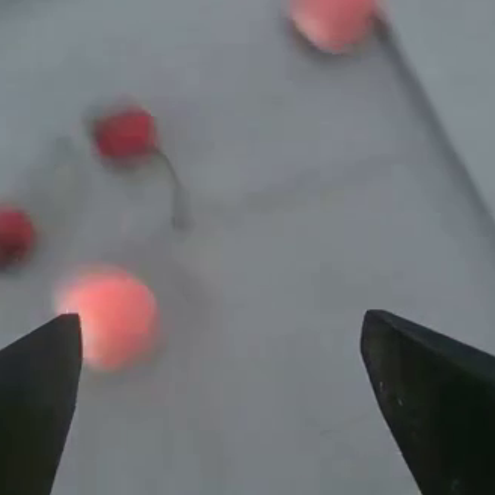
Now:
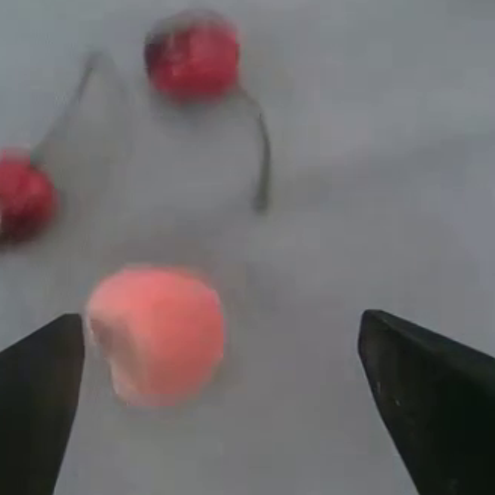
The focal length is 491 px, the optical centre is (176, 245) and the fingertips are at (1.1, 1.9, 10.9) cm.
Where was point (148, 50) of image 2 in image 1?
[91, 129]
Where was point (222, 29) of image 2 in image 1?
[140, 111]
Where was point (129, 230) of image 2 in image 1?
[88, 253]
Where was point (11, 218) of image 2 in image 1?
[3, 245]
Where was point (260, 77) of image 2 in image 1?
[174, 144]
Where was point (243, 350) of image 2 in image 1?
[177, 335]
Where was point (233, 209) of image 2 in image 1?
[162, 233]
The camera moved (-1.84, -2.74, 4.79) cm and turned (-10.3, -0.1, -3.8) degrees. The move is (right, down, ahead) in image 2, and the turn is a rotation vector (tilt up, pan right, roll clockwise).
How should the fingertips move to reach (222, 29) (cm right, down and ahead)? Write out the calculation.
In image 1: (140, 111)
Lens distortion: small
Corrected for the turn = (140, 111) rotated by (10.3, 0.1, 3.8) degrees = (151, 8)
Shift in x = 151 - 222 = -71 px
Pixels from centre = 151 - 176 = -25 px
Depth = (focal length * move right - pixels from centre * move ahead) / shift = (491 * (-1.84) - (-25) * 4.79) / (-71) = (-903.44 - (-119.75)) / (-71) = -783.69 / (-71) = 11.0 cm
Right of the camera = (x - centre x) * depth / focal length = (222 - 176) * 11.0 / 491 = 1.0 cm
Down from the camera = (y - centre y) * depth / focal length = (29 - 245) * 11.0 / 491 = -4.8 cm
Offset = (right, down, depth) - fingertips = (1.0, -4.8, 11.0) - (1.1, 1.9, 10.9) = (-0.1, -6.7, 0.1) cm
Between the fingers? no
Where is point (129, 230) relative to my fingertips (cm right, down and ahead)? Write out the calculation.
In image 1: (88, 253)
Lens distortion: small
Corrected for the turn = (88, 253) rotated by (10.3, 0.1, 3.8) degrees = (90, 158)
Shift in y = 158 - 230 = -72 px
Pixels from centre = 158 - 245 = -87 px
Depth = (focal length * move down - pixels from centre * move ahead) / shift = (491 * (-2.74) - (-87) * 4.79) / (-72) = (-1345.34 - (-416.73)) / (-72) = -928.61 / (-72) = 12.9 cm
Right of the camera = (x - centre x) * depth / focal length = (129 - 176) * 12.9 / 491 = -1.2 cm
Down from the camera = (y - centre y) * depth / focal length = (230 - 245) * 12.9 / 491 = -0.4 cm
Offset = (right, down, depth) - fingertips = (-1.2, -0.4, 12.9) - (1.1, 1.9, 10.9) = (-2.3, -2.3, 2.0) cm
Between the fingers? no
